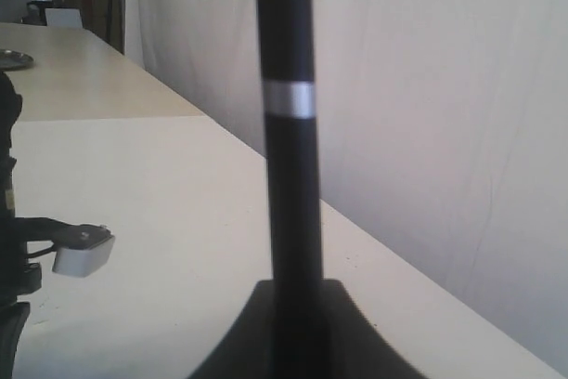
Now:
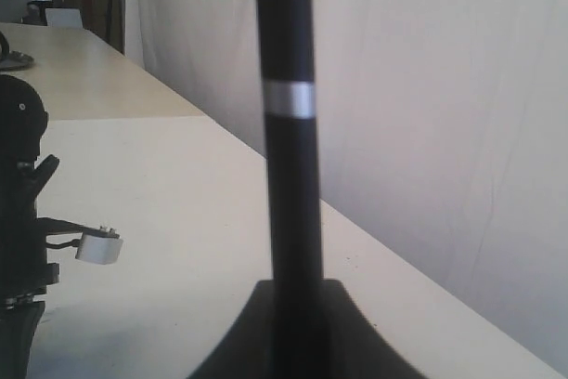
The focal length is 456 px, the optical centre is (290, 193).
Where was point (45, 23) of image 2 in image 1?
[44, 23]
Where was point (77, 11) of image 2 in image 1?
[77, 11]
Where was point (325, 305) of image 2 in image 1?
on the gripper
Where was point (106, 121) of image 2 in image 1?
[105, 121]
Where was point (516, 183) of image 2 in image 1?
[516, 183]
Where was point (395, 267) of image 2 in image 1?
[395, 267]
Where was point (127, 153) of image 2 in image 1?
[127, 153]
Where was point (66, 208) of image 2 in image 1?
[65, 207]
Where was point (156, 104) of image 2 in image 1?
[156, 104]
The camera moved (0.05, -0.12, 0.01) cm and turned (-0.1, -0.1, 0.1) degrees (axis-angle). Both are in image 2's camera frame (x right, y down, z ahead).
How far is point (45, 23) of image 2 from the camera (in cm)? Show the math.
In image 1: (44, 23)
Lens distortion: small
With the camera's turn undone = (44, 23) rotated by (0.1, 0.1, -0.1) degrees = (45, 23)
Parallax in x = 45 - 45 = 0 px, too small to triangulate
Depth ≈ 240.5 cm
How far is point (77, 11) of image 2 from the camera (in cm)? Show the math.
In image 1: (77, 11)
Lens distortion: small
With the camera's turn undone = (77, 11) rotated by (0.1, 0.1, -0.1) degrees = (78, 11)
Parallax in x = 78 - 77 = 1 px, too small to triangulate
Depth ≈ 251.1 cm
